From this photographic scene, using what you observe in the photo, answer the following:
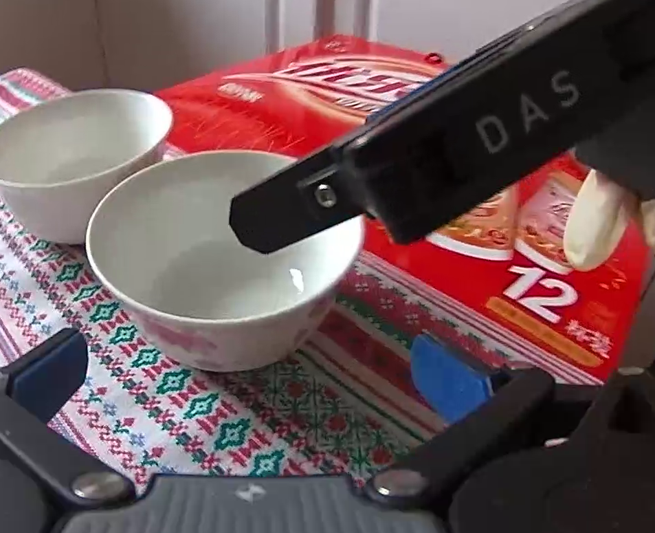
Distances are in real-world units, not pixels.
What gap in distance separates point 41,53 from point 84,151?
2.966ft

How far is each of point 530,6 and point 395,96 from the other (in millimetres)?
254

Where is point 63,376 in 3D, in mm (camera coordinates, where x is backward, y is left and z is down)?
(-110, 62, 28)

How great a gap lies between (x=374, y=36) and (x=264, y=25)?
0.649ft

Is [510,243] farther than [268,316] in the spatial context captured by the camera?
Yes

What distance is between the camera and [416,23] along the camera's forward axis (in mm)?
630

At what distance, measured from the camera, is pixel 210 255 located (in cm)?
23.7

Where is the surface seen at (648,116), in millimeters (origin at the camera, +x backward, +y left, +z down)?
(-102, -79, -33)

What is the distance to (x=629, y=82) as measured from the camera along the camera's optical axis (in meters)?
0.076

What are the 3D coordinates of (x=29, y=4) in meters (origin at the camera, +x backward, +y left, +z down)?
(-0.850, 0.623, -0.553)

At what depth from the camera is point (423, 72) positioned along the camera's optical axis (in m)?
0.503

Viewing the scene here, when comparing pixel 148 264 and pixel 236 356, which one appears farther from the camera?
pixel 148 264

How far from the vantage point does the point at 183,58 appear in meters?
0.923

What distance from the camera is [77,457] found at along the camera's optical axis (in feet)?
0.212

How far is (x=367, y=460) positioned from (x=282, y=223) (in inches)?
4.01

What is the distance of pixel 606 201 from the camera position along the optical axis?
5.12 inches

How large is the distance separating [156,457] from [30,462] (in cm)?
12.0

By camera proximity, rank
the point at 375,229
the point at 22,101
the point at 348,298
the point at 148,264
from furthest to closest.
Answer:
the point at 22,101, the point at 375,229, the point at 348,298, the point at 148,264

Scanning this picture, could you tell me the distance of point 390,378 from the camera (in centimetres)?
21.0

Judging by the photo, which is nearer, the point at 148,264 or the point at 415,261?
the point at 148,264

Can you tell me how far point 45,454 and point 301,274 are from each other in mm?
169

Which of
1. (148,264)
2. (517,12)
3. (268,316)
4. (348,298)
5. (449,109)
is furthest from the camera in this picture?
(517,12)

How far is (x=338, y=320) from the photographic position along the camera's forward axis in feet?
0.757
